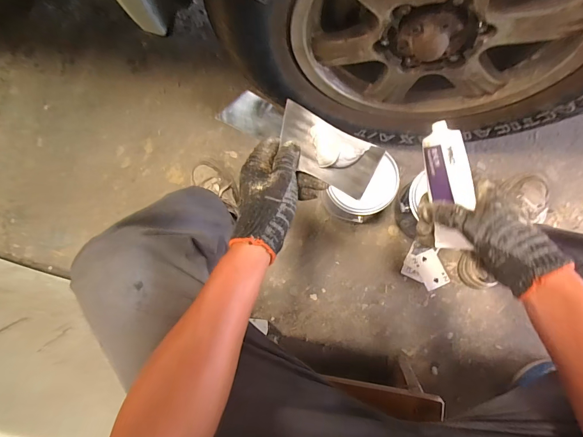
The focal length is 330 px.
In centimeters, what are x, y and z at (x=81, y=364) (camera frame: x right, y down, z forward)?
(-34.9, 24.3, 54.1)

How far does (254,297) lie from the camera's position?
338 millimetres

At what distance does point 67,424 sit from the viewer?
1.534ft

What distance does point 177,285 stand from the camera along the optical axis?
0.360 m

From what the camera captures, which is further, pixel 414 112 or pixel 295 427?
pixel 414 112

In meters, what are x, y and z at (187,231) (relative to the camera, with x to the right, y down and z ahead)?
(-0.155, 0.019, 0.485)

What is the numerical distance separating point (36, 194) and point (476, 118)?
0.999 meters

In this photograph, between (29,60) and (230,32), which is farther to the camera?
(29,60)

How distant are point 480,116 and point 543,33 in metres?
0.198

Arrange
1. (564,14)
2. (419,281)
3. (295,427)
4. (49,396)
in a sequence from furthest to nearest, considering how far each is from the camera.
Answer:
(419,281)
(49,396)
(564,14)
(295,427)

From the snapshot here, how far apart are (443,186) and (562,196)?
2.043 feet

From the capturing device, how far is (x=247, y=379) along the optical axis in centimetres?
35.9

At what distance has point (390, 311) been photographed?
2.475 ft

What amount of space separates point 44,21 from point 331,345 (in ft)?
3.431

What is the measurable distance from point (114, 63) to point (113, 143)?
20.3 centimetres

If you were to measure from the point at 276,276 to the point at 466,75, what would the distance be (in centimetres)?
56.2

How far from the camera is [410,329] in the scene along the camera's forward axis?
0.745 meters

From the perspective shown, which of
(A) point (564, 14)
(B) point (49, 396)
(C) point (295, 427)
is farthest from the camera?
(B) point (49, 396)

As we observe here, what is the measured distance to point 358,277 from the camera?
2.533ft

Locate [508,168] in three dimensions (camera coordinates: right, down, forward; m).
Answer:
(0.516, -0.119, 0.775)

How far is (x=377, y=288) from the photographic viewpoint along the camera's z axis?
0.763 meters

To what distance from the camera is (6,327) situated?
21.51 inches
